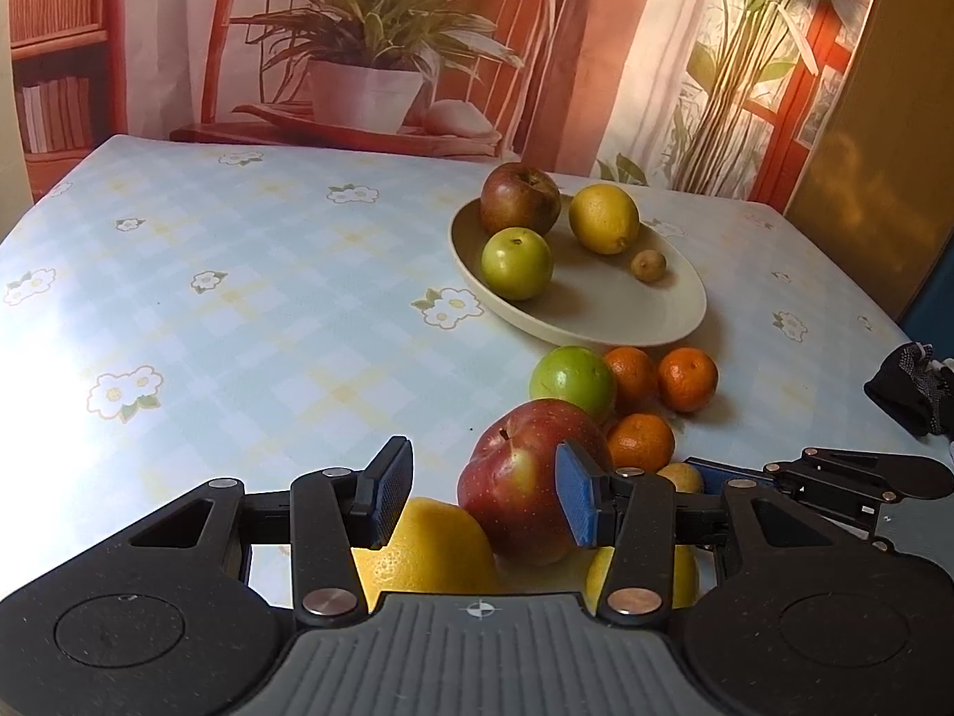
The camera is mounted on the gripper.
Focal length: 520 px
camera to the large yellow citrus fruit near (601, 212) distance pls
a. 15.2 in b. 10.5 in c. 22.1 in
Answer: a
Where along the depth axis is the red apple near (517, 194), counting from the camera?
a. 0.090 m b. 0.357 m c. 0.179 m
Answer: b
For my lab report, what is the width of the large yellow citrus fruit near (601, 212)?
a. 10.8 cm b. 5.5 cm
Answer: b
